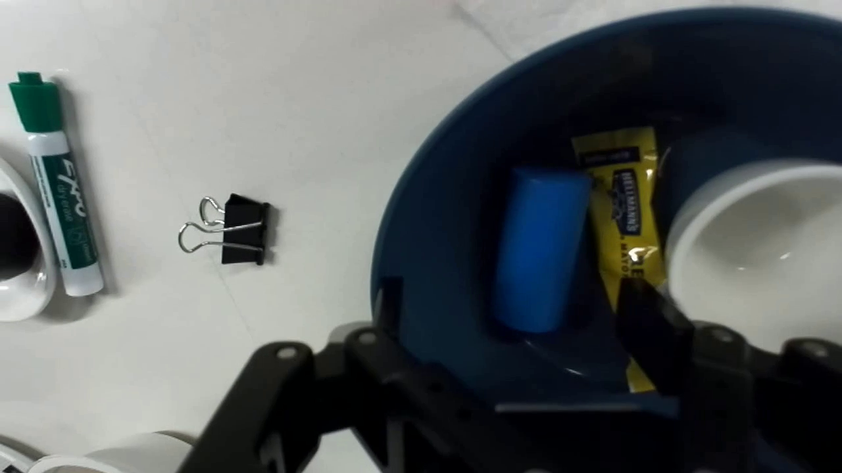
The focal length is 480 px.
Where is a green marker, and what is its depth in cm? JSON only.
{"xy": [62, 190], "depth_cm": 25.3}
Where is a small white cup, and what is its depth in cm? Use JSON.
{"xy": [763, 257], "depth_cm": 18.3}
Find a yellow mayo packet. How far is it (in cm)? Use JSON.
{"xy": [621, 197], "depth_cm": 17.8}
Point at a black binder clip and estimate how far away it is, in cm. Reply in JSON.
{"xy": [244, 230], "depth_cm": 23.6}
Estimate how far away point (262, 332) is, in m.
0.271
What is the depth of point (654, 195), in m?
0.178
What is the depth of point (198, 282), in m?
0.270
